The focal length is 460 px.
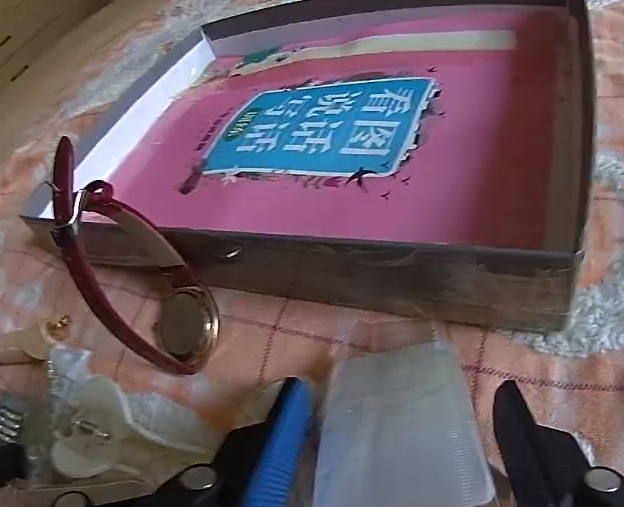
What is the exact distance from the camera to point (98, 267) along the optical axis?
0.779 ft

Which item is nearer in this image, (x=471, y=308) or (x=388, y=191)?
(x=471, y=308)

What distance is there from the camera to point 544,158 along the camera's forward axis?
172 millimetres

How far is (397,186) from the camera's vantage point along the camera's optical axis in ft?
0.62

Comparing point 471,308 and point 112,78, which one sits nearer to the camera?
point 471,308

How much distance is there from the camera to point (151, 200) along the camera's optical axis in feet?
0.84

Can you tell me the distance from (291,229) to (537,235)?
101 mm

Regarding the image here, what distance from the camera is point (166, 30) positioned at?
0.55 m

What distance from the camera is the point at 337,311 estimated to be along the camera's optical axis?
6.43 inches

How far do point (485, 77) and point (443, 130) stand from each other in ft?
0.18

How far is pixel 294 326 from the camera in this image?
0.545ft

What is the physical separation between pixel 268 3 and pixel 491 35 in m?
0.30

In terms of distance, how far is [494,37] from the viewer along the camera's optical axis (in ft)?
0.82

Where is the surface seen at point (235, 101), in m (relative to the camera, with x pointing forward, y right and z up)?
(0.298, -0.055, 0.103)

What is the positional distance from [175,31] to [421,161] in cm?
47.6

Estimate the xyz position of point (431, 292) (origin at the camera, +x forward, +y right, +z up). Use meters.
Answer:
(0.131, 0.035, -0.012)

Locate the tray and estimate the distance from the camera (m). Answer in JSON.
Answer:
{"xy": [375, 274], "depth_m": 0.135}

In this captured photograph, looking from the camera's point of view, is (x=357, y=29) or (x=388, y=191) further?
(x=357, y=29)

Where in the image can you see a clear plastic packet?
[405, 460]
